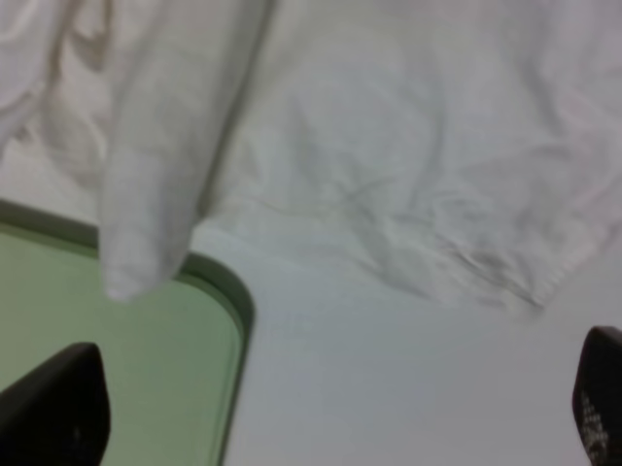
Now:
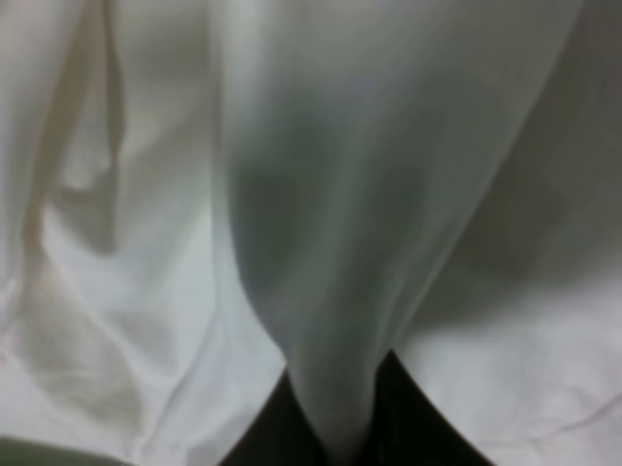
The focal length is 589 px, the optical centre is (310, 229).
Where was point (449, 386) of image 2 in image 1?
[283, 179]
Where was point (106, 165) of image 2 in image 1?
[97, 22]
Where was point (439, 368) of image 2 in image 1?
[278, 167]
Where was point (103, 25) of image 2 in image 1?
out of view
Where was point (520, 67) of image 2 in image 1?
out of view
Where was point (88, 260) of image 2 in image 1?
[81, 81]
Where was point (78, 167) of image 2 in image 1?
[81, 22]
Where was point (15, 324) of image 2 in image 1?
[31, 120]
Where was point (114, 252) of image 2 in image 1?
[96, 78]
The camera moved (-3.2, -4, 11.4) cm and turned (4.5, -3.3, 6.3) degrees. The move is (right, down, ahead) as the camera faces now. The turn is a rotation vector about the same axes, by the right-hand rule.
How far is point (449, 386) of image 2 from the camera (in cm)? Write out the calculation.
Match in image 1: (283, 179)
Lens distortion: small
Corrected for the turn = (283, 179) rotated by (-4.5, 3.3, -6.3) degrees = (314, 227)
Shift in y = 227 - 386 = -159 px
Pixels from centre = 227 - 229 = -2 px
Depth = (focal length × move down - pixels from centre × move ahead) / shift = (589 × (-4) - (-2) × 11.4) / (-159) = (-2356 - (-22.8)) / (-159) = -2333.2 / (-159) = 14.7 cm
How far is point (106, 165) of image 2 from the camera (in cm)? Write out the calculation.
Match in image 1: (97, 22)
Lens distortion: small
Corrected for the turn = (97, 22) rotated by (-4.5, 3.3, -6.3) degrees = (121, 98)
Shift in y = 98 - 165 = -67 px
Pixels from centre = 98 - 229 = -131 px
Depth = (focal length × move down - pixels from centre × move ahead) / shift = (589 × (-4) - (-131) × 11.4) / (-67) = (-2356 - (-1493.4)) / (-67) = -862.6 / (-67) = 12.9 cm
